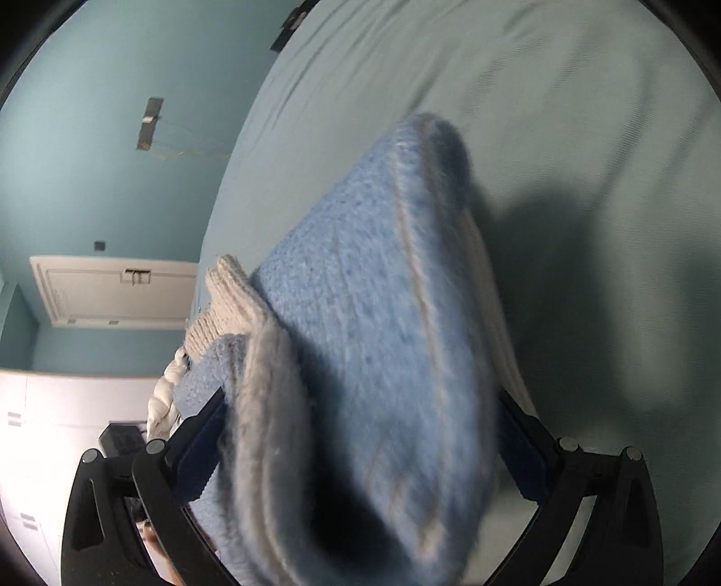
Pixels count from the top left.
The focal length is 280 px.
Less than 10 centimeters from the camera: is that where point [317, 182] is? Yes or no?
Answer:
No.
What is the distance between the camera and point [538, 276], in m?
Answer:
The camera is 0.13 meters from point [538, 276].
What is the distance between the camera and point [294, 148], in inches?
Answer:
Its depth is about 14 inches.
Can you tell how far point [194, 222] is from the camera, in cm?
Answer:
Approximately 163 centimeters.
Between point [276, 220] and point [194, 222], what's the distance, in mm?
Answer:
Roughly 1685 millimeters in a straight line.
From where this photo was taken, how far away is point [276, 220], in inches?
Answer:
It's 15 inches away.
